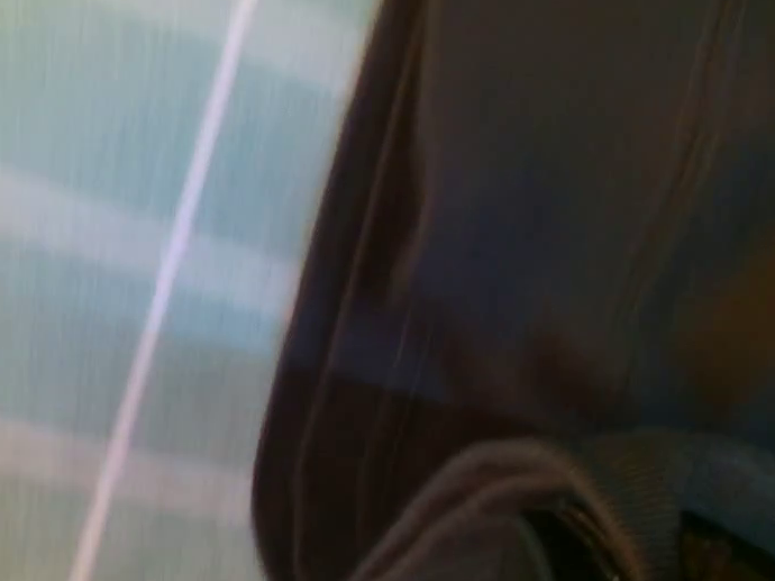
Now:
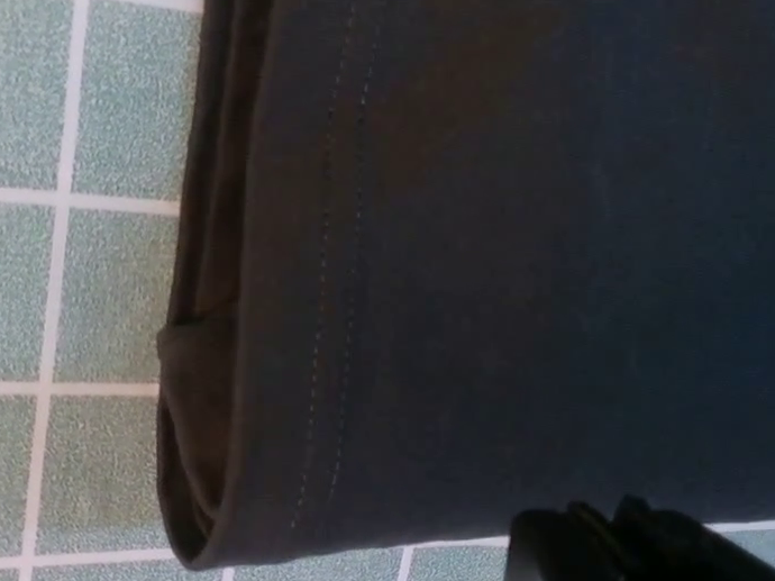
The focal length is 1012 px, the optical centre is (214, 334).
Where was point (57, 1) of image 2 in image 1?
out of view
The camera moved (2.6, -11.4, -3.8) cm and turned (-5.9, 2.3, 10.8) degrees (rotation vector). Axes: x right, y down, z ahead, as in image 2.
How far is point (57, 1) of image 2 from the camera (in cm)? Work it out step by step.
Match in image 1: out of view, so can't triangulate
Depth by eye ~ 18.6 cm
